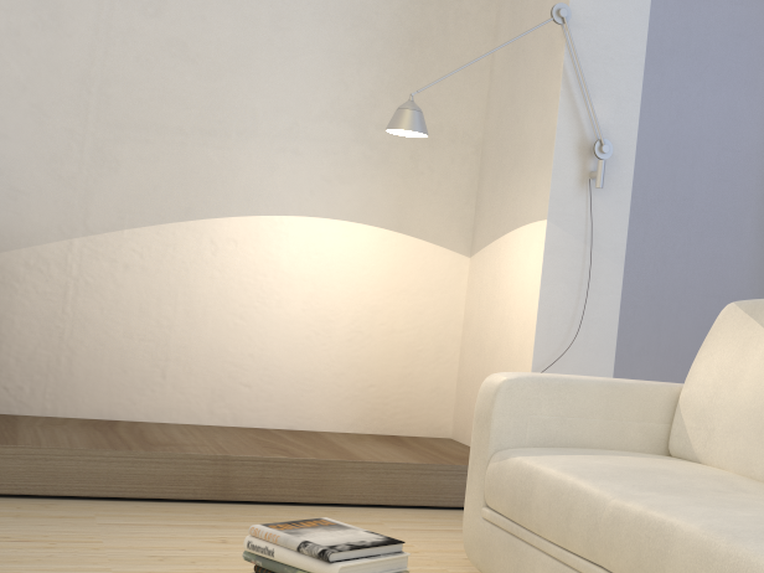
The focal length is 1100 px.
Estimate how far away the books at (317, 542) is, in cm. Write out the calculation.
Edges: (250, 529), (402, 545)
Physical size ≈ 36.9 cm
Apparent size = √((402 - 250)² + (545 - 529)²) = 153 px
Depth = focal length · physical size / apparent size = 1100 · 36.9 / 153 = 265.3 cm
